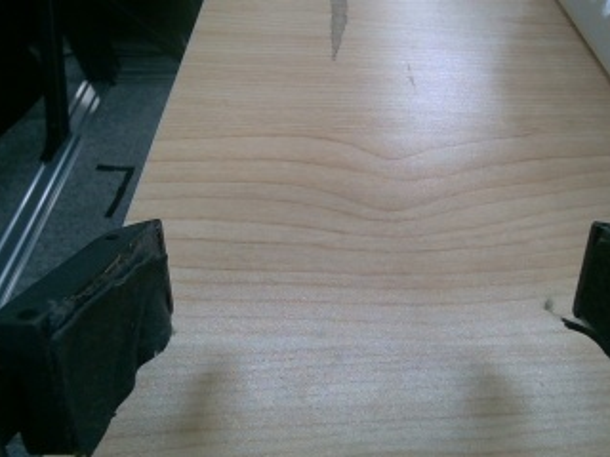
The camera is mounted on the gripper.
Please tell me the depth of the point at (159,67) as seen from the camera. Report lengths in centimetres. Just the number.
141.1
Please tell me the depth of the point at (471,288) as seen from the camera. Report lengths in centimetres. Just the number.
12.4
Please tell me the depth of the point at (589,374) as seen from the camera. Report lengths in centimetres. Just the number.
10.8
Please tell me the depth of the point at (254,178) as seen from the camera. Report lengths in centimetres. Just the number.
15.1
Please tell me the depth of the point at (243,339) as seen from the camera. Report lengths in centimetres. Just the number.
11.6
